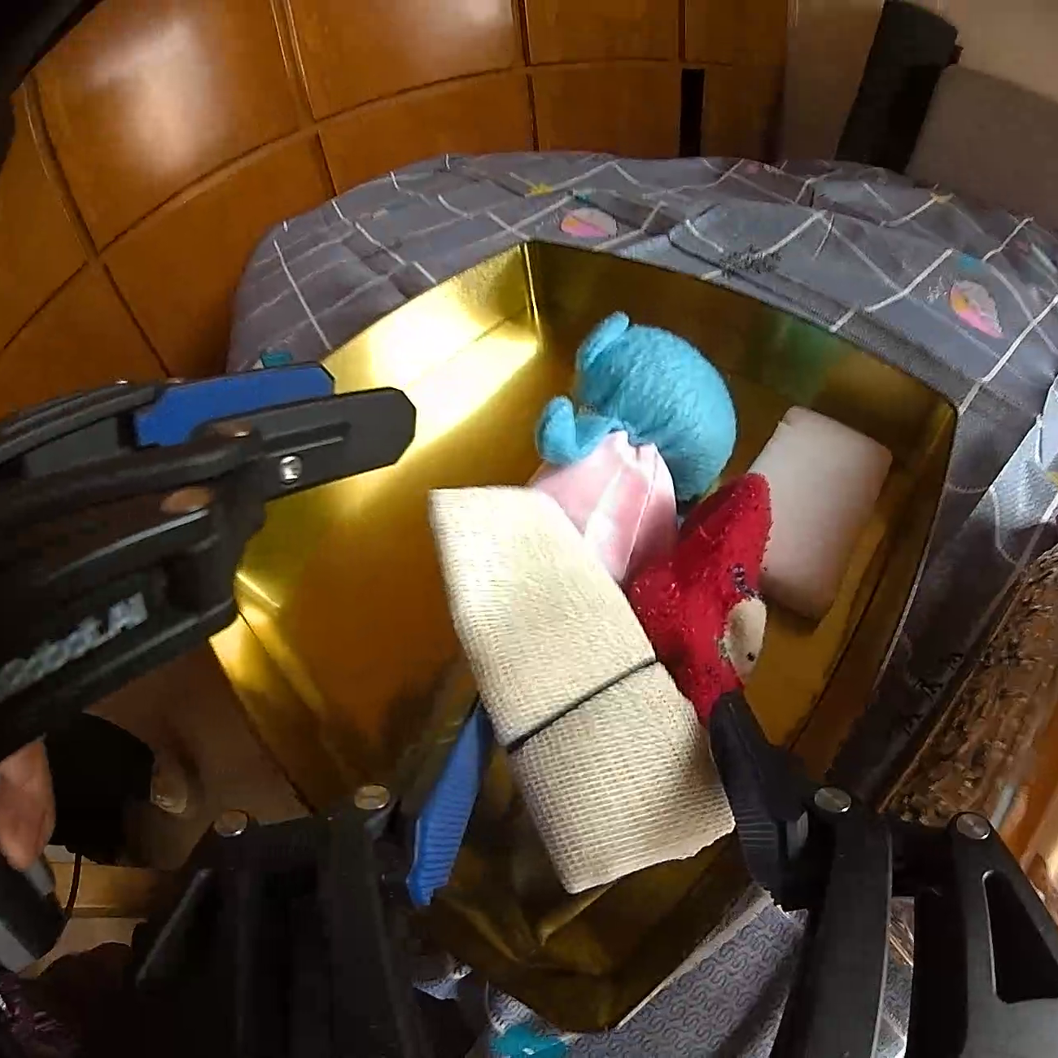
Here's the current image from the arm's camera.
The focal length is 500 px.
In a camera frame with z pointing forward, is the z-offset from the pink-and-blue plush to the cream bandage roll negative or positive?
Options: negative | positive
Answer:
negative
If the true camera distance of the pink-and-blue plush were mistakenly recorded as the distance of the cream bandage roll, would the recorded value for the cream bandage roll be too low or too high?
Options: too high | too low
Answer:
too high
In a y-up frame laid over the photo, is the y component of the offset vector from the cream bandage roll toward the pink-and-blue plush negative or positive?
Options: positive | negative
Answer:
positive
